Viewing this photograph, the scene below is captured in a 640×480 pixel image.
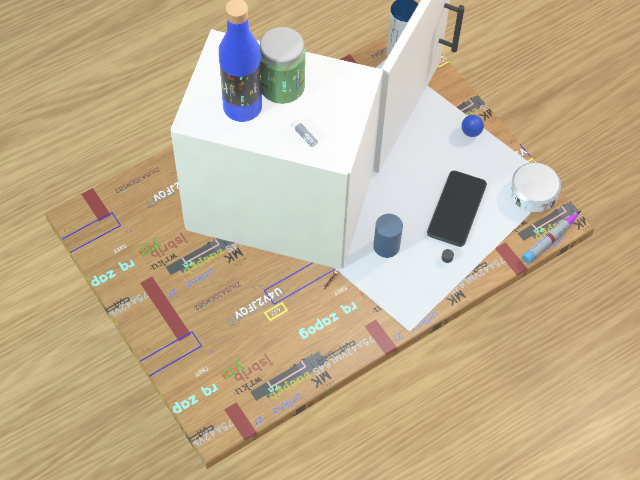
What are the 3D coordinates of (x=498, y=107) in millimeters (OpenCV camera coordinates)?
(453, -336, 3313)

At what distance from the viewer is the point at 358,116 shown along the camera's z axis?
1.98 m

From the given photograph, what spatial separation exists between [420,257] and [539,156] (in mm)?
1128

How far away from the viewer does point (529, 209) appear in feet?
7.36

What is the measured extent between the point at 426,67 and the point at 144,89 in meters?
1.21

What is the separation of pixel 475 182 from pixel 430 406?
2.607 feet

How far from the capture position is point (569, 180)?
3.21 meters

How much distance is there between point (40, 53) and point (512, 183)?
5.215ft

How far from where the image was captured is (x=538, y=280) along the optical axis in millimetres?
3071

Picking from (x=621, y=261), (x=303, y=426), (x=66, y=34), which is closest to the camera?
(x=303, y=426)

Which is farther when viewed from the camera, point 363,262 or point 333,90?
point 363,262

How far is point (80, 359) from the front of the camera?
2.95 m

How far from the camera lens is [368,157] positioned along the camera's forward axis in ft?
7.03

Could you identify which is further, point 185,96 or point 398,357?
point 398,357

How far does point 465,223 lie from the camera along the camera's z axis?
7.315ft

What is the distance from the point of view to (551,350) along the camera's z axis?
298.3 centimetres

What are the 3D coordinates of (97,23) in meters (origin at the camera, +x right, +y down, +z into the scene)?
(-0.583, -0.567, 3.423)

